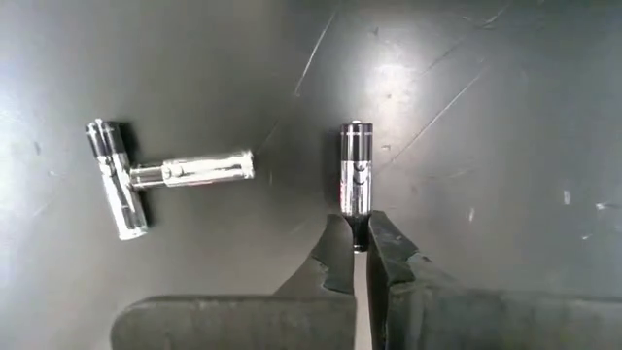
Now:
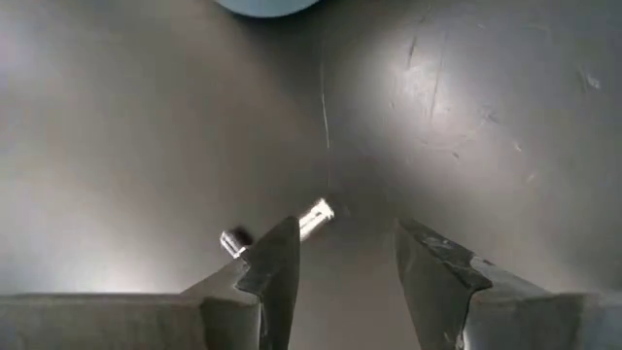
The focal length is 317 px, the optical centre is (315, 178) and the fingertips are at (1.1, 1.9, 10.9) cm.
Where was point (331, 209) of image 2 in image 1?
[253, 168]
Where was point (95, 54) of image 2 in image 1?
out of view
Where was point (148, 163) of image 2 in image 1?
out of view
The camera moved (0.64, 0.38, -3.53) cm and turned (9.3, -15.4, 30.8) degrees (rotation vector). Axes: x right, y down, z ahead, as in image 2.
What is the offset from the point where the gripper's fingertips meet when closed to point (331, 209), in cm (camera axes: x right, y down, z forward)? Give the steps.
Same point in image 1: (253, 168)
Lens distortion: small
Corrected for the turn = (253, 168) rotated by (-9.3, 15.4, -30.8) degrees = (352, 228)
Shift in x = 352 - 331 = 21 px
Pixels from centre = 352 - 315 = 37 px
Depth = (focal length * move right - pixels from centre * move ahead) / shift = (317 * 0.64 - 37 * (-3.53)) / 21 = (202.88 - (-130.61)) / 21 = 333.49 / 21 = 15.9 cm
Right of the camera = (x - centre x) * depth / focal length = (331 - 315) * 15.9 / 317 = 0.8 cm
Down from the camera = (y - centre y) * depth / focal length = (209 - 178) * 15.9 / 317 = 1.6 cm
Offset = (right, down, depth) - fingertips = (0.8, 1.6, 15.9) - (1.1, 1.9, 10.9) = (-0.3, -0.3, 5.0) cm
Between the fingers? no
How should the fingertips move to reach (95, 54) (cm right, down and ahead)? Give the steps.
Same point in image 1: out of view, so can't triangulate
Depth ~ 18.3 cm
Right of the camera = (x - centre x) * depth / focal length = (95 - 315) * 18.3 / 317 = -12.7 cm
Down from the camera = (y - centre y) * depth / focal length = (54 - 178) * 18.3 / 317 = -7.2 cm
Offset = (right, down, depth) - fingertips = (-12.7, -7.2, 18.3) - (1.1, 1.9, 10.9) = (-13.8, -9.1, 7.4) cm
Between the fingers? no
